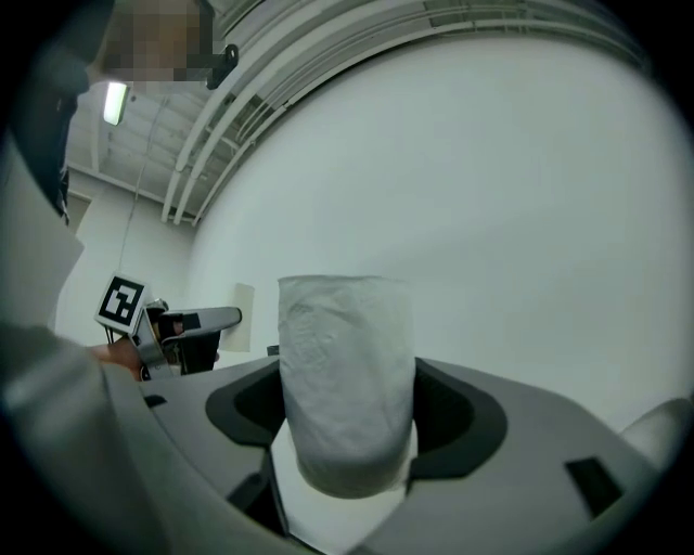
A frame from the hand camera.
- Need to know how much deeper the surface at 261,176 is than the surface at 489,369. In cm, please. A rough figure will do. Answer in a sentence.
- It's 57 cm farther away.
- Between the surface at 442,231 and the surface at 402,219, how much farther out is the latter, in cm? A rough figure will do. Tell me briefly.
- Roughly 4 cm farther from the camera.
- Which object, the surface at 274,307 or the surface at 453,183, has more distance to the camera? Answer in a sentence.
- The surface at 274,307 is deeper.
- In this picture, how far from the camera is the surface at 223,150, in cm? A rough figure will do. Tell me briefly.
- Approximately 117 cm.
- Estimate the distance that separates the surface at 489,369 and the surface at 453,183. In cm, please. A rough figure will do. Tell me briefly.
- Looks like 31 cm.
